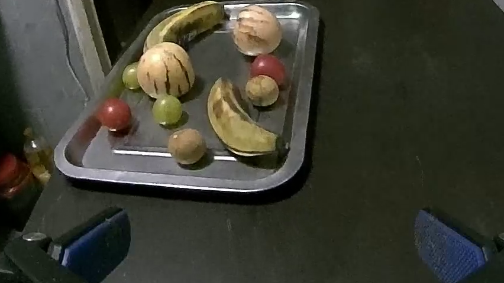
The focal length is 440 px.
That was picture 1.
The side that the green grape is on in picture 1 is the left.
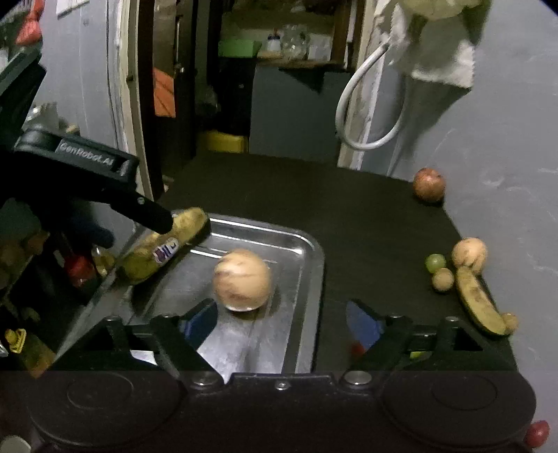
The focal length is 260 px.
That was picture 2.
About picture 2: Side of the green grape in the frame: right.
